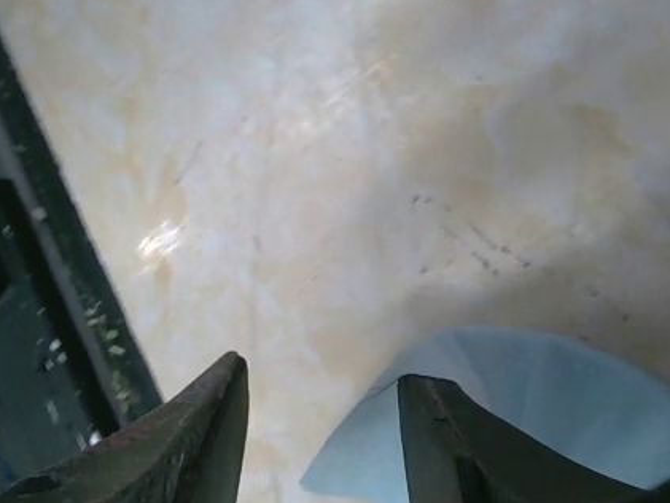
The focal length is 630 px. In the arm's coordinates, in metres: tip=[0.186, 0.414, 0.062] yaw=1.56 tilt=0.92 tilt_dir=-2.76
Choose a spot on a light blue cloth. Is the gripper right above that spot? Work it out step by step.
Light blue cloth: at (576, 398)
Spot straight below the gripper: (400, 339)
Gap right in the image ≈ 0.052 m
Gap up in the image ≈ -0.012 m
Image right, in the arm's axes = (cos(yaw), sin(yaw)) = (cos(1.56), sin(1.56)) = (0.011, 1.000)
Image up, in the arm's axes = (-sin(yaw), cos(yaw)) = (-1.000, 0.011)
Move = gap right * image right + gap up * image up = 0.052 * (0.011, 1.000) + (-0.012) * (-1.000, 0.011) = (0.013, 0.052) m
New position = tip + move = (0.186, 0.414) + (0.013, 0.052) = (0.199, 0.466) m
Length of the move = sqrt(0.013^2 + 0.052^2) = 0.054 m
Lined up (within 0.02 m)? 0.054 >= 0.02, so no
